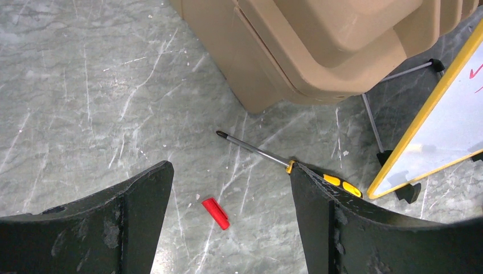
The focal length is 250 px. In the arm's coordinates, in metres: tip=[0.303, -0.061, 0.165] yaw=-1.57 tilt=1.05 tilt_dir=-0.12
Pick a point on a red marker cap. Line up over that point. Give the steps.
Red marker cap: pixel (217, 212)
Where the gripper would land: (209, 171)
Error right in the image ≈ 0.009 m
Error up in the image ≈ -0.048 m
Image right, in the arm's axes = (cos(yaw), sin(yaw)) = (cos(-1.57), sin(-1.57)) = (0.001, -1.000)
Image up, in the arm's axes = (-sin(yaw), cos(yaw)) = (1.000, 0.001)
Move = error right · image right + error up · image up = 0.009 · (0.001, -1.000) + (-0.048) · (1.000, 0.001) = (-0.048, -0.009) m
New position = tip + move = (0.303, -0.061) + (-0.048, -0.009) = (0.255, -0.070) m
Length of the move = √((-0.048)² + (-0.009)²) = 0.049 m
Already lined up (within 0.02 m)? 0.049 ≥ 0.02, so no
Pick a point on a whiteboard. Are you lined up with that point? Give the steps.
Whiteboard: pixel (441, 140)
Where the gripper would land: (209, 171)
Error right in the image ≈ 0.237 m
Error up in the image ≈ 0.034 m
Image right, in the arm's axes = (cos(yaw), sin(yaw)) = (cos(-1.57), sin(-1.57)) = (0.001, -1.000)
Image up, in the arm's axes = (-sin(yaw), cos(yaw)) = (1.000, 0.001)
Move = error right · image right + error up · image up = 0.237 · (0.001, -1.000) + 0.034 · (1.000, 0.001) = (0.034, -0.237) m
New position = tip + move = (0.303, -0.061) + (0.034, -0.237) = (0.337, -0.298) m
Length of the move = √(0.034² + (-0.237)²) = 0.239 m
Lined up (within 0.02 m)? 0.239 ≥ 0.02, so no
